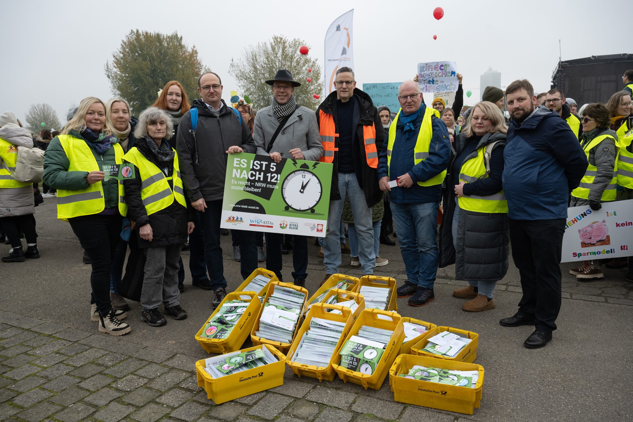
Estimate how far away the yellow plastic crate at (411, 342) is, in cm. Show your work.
Edges: (414, 318), (409, 353)
Actual span ≈ 27.3 cm
Apparent span = √((414 - 409)² + (353 - 318)²) = 35 px
Focal length ≈ 430 px
Depth = focal length · actual span / apparent span = 430 · 27.3 / 35 = 335.4 cm
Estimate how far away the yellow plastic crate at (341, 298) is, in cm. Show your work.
Edges: (328, 291), (364, 309)
Actual span ≈ 34.9 cm
Apparent span = √((364 - 328)² + (309 - 291)²) = 40 px
Depth = focal length · actual span / apparent span = 430 · 34.9 / 40 = 375.2 cm
